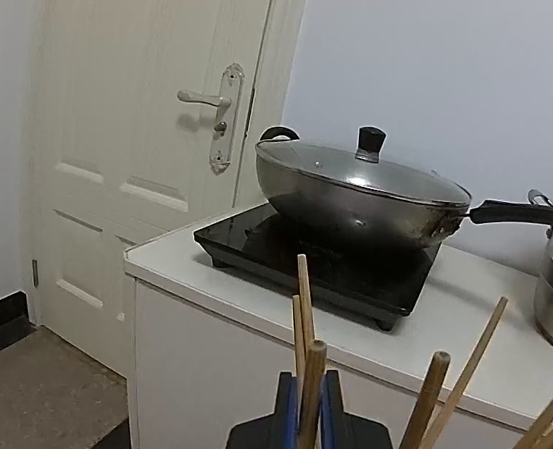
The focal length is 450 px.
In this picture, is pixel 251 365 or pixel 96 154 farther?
pixel 96 154

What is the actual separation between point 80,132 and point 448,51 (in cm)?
102.4

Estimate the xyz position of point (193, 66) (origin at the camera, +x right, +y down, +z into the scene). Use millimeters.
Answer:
(-200, -381, 1019)

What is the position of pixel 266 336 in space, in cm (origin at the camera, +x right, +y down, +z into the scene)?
(-1.2, 12.1, 47.8)

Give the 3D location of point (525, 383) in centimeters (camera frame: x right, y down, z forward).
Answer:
(27.7, 17.3, 42.2)

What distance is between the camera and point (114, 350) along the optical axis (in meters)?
1.401

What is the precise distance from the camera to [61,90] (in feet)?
4.088

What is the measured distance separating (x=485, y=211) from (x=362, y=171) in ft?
0.602

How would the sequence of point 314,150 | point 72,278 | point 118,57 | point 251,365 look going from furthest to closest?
point 72,278
point 118,57
point 314,150
point 251,365

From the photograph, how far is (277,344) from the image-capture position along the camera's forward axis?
47.4cm

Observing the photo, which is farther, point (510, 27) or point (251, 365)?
point (510, 27)

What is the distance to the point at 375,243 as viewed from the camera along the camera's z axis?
55.9cm

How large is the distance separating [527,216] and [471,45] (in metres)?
0.448

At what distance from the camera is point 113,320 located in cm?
136.4

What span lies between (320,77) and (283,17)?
0.159 meters

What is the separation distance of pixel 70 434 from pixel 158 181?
0.777 m

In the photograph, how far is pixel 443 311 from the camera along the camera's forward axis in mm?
560

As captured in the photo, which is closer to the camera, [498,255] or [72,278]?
[498,255]

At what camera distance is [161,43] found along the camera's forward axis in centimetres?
104.9

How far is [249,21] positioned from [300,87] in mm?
200

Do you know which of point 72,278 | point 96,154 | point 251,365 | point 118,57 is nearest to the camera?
point 251,365

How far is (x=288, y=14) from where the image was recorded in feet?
2.894

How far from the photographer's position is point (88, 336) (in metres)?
1.448
